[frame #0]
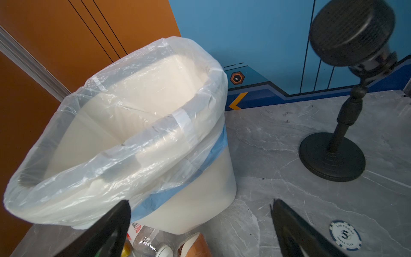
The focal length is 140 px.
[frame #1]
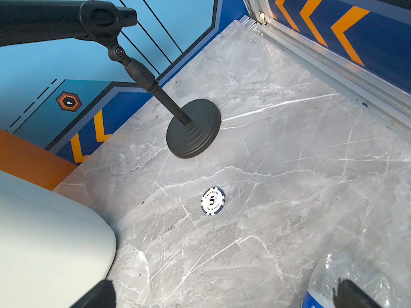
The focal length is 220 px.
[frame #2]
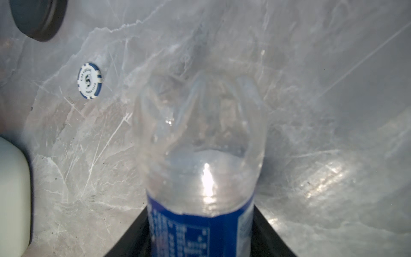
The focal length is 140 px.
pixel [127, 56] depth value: 0.151 m
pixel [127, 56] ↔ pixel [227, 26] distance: 0.105 m
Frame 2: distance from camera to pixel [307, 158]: 0.097 m
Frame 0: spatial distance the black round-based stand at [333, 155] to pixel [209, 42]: 0.401 m
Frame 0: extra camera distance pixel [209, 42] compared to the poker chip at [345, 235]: 0.166 m
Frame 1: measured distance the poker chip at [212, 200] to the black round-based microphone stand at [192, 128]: 0.130 m
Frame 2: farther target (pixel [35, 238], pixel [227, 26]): pixel [35, 238]
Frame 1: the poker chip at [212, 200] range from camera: 0.331 m
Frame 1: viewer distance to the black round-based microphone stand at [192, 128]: 0.400 m
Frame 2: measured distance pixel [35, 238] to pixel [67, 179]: 0.155 m
